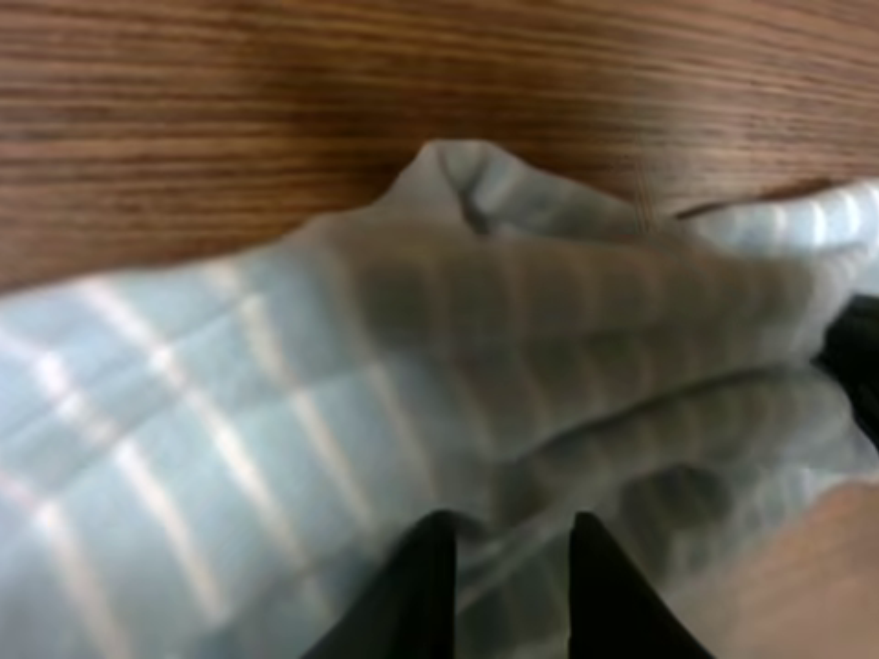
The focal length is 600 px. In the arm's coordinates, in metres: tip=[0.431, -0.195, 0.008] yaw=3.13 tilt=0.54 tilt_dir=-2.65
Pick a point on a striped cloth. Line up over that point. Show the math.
Striped cloth: pixel (510, 356)
Spot straight below the gripper: (474, 501)
Error right in the image ≈ 0.007 m
Error up in the image ≈ 0.027 m
Image right, in the arm's axes = (cos(yaw), sin(yaw)) = (cos(3.13), sin(3.13)) = (-1.000, 0.012)
Image up, in the arm's axes = (-sin(yaw), cos(yaw)) = (-0.012, -1.000)
Move = error right × image right + error up × image up = 0.007 × (-1.000, 0.012) + 0.027 × (-0.012, -1.000) = (-0.007, -0.027) m
Target = tip + move = (0.431, -0.195) + (-0.007, -0.027) = (0.424, -0.222) m
Length of the move = √((-0.007)² + (-0.027)²) = 0.028 m
Already lined up (within 0.02 m)? 0.028 ≥ 0.02, so no
